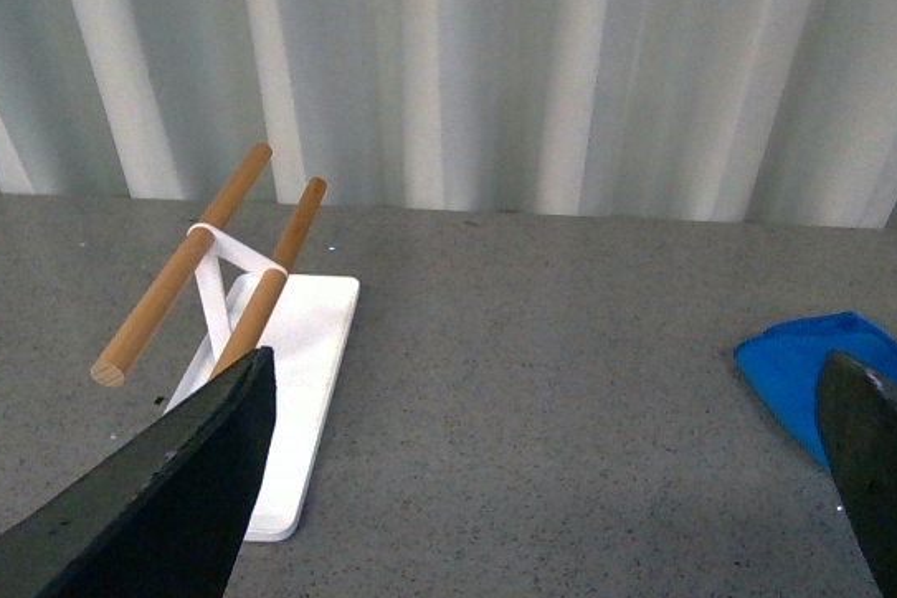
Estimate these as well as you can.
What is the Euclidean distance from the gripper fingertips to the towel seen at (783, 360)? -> Approx. 45.0cm
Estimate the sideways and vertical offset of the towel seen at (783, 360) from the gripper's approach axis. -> Right: 21.8cm; down: 25.5cm
